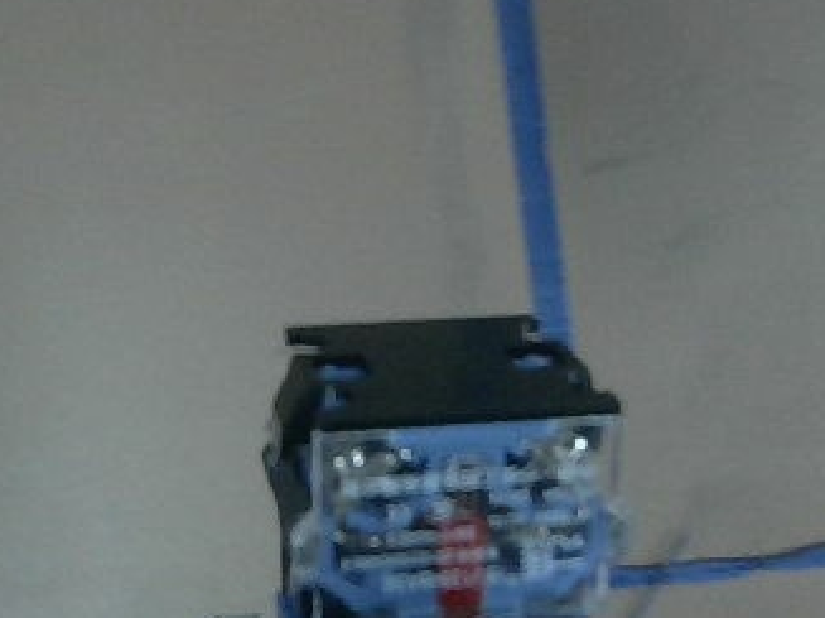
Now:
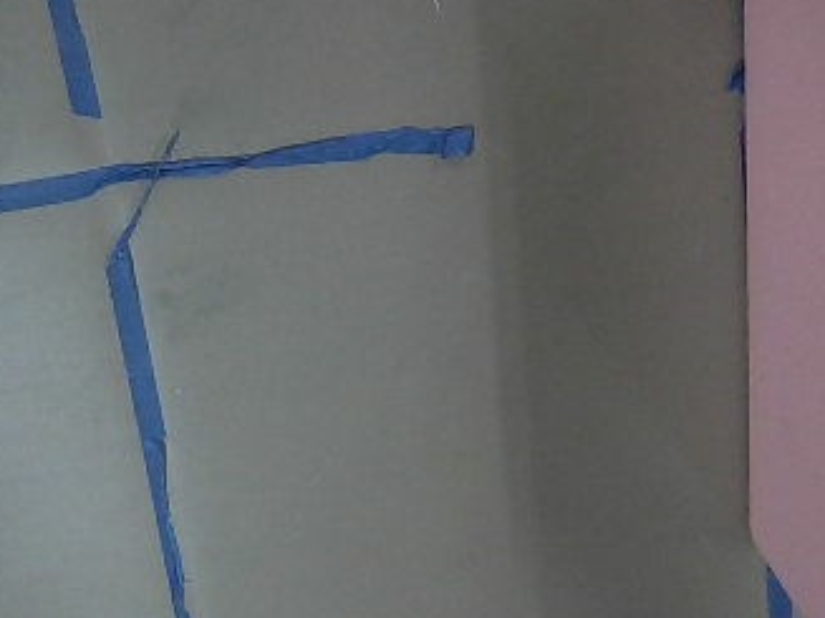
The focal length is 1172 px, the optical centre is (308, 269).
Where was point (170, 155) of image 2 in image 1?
[675, 556]
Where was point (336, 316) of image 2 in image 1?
out of view
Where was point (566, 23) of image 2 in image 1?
out of view
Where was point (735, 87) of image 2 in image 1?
out of view
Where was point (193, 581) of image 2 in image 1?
out of view
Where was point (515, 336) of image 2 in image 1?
out of view
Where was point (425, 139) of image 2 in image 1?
out of view
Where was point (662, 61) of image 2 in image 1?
out of view
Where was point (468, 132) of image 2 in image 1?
out of view
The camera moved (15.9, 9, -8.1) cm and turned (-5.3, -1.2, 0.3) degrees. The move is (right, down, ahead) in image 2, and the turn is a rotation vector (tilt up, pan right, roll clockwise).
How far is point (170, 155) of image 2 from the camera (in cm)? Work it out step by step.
In image 1: (675, 556)
Lens distortion: small
Corrected for the turn = (675, 556) rotated by (5.3, 1.2, -0.3) degrees = (696, 443)
Disparity in x = 696 - 170 = 526 px
Pixels from centre = 696 - 308 = 388 px
Depth = (focal length · move right - pixels from centre · move ahead) / disparity = (1172 · 15.9 - 388 · (-8.1)) / 526 = (18634.8 - (-3142.8)) / 526 = 21777.6 / 526 = 41.4 cm
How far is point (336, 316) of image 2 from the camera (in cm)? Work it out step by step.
In image 1: out of view, so can't triangulate
Depth by eye ≈ 43.3 cm
